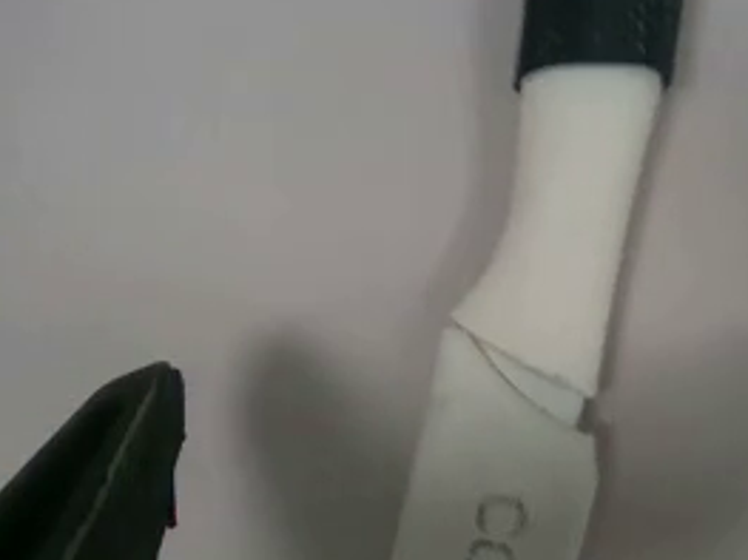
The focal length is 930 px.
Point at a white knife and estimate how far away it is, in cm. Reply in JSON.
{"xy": [504, 467], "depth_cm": 16.4}
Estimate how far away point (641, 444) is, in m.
0.166
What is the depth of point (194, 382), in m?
0.168
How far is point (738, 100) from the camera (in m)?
0.166
